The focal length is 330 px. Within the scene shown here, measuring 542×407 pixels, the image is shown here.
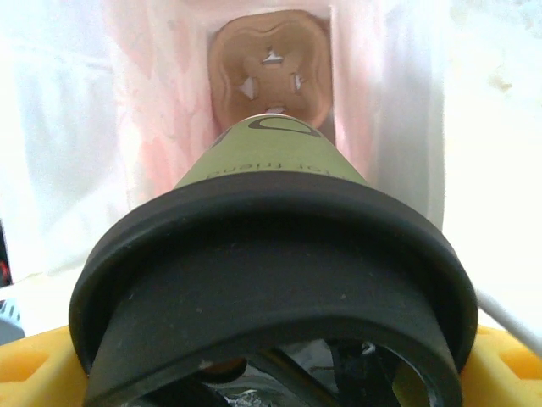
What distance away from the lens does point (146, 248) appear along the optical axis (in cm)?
6.2

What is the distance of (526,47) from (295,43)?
21.8cm

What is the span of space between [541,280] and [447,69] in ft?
0.789

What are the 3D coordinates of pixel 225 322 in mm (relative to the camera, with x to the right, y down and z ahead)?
(-7, 17, 50)

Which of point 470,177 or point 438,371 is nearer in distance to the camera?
point 438,371

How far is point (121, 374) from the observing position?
52 mm

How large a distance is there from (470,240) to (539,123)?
0.424ft

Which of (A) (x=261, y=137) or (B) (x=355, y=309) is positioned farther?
(A) (x=261, y=137)

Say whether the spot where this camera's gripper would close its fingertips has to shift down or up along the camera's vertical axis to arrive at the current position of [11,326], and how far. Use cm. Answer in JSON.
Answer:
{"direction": "down", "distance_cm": 11.8}

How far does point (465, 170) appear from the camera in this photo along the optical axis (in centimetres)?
33.3

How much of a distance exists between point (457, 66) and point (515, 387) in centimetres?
32.8

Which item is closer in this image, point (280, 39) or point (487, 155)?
point (280, 39)

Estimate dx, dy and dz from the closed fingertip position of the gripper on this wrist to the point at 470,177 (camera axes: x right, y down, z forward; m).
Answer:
(0.201, -0.065, 0.241)

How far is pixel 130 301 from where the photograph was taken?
62 millimetres

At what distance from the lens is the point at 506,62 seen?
0.310 meters

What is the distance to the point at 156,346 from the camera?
0.052 m

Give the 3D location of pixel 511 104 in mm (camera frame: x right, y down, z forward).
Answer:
(231, -98, 317)

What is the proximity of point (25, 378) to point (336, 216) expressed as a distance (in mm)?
71

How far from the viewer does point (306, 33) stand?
275 millimetres

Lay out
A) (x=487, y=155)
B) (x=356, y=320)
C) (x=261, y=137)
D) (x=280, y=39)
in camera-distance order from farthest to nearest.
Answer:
(x=487, y=155) > (x=280, y=39) > (x=261, y=137) > (x=356, y=320)

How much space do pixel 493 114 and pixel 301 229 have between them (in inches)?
13.66

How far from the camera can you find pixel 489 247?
1.135ft

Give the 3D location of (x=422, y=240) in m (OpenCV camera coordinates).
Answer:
(0.027, 0.006, 0.060)

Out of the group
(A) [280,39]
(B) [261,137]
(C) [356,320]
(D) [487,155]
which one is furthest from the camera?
(D) [487,155]

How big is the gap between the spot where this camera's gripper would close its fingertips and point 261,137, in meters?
0.058

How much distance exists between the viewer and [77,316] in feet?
0.223

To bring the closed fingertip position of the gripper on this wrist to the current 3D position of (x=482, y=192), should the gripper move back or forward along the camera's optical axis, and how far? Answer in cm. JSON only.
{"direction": "forward", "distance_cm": 24.3}
